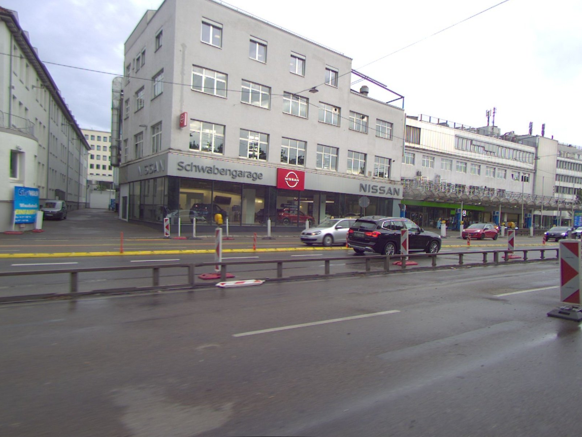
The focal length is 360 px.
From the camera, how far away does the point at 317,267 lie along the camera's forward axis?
1144 cm

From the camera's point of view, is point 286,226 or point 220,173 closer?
point 220,173

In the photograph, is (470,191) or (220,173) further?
(470,191)

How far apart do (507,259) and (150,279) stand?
1349 centimetres

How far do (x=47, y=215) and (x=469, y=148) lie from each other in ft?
217

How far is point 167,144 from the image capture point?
25.5m

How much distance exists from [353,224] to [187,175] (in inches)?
611

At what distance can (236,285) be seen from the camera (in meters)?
7.89

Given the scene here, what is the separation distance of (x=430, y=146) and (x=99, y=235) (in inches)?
2150

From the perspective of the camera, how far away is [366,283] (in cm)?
879

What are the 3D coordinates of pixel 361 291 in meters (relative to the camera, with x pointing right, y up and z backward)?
(1.50, -1.51, -7.78)

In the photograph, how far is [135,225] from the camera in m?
29.3

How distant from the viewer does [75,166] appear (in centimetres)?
6084

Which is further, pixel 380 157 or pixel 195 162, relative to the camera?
pixel 380 157

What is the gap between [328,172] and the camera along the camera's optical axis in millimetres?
35217

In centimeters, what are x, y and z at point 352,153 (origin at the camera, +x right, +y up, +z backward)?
(701, 724, -4175)

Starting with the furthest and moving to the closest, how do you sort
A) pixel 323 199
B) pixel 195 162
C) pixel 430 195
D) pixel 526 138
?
pixel 526 138 → pixel 430 195 → pixel 323 199 → pixel 195 162

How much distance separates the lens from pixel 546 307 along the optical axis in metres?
6.65

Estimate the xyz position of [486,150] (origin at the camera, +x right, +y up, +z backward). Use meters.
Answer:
(37.93, 12.68, -71.64)

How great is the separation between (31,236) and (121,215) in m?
16.9

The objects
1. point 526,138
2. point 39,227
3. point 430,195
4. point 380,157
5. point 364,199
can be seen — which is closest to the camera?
point 39,227

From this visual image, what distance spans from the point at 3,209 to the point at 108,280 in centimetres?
1723

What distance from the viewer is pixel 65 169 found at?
5019 centimetres
